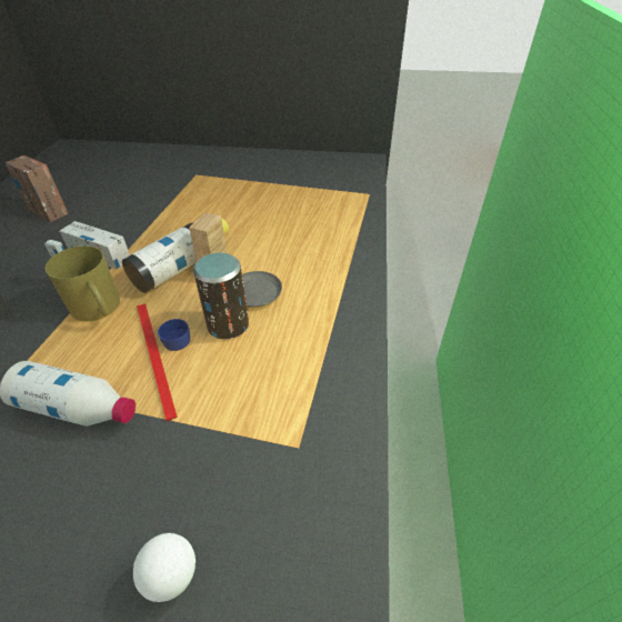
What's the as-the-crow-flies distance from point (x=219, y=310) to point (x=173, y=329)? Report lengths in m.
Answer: 0.104 metres
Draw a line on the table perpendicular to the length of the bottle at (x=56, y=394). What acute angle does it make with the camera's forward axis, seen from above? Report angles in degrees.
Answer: 16°
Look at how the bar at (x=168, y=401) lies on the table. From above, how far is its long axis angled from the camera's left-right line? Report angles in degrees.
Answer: 65°
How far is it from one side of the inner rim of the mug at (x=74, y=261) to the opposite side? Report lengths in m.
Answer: 0.080 metres
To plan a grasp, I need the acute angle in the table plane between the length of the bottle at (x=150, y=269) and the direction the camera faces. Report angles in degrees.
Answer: 40°
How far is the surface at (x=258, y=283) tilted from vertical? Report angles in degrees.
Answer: 88°
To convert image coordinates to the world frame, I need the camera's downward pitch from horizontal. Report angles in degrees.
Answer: 44°
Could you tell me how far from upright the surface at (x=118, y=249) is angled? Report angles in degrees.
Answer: 0°
